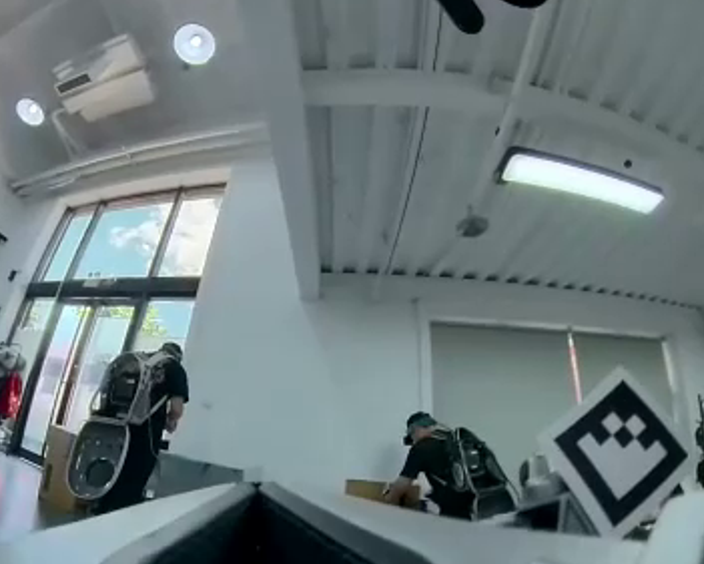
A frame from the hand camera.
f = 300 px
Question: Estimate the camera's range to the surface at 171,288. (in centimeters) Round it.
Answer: About 330 centimeters

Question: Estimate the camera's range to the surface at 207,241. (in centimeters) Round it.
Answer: About 374 centimeters

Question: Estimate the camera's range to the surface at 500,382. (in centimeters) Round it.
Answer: About 290 centimeters

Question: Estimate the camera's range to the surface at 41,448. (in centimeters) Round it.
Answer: About 207 centimeters

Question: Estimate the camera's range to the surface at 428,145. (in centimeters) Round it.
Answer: About 189 centimeters

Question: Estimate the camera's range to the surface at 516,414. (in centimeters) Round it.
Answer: About 277 centimeters

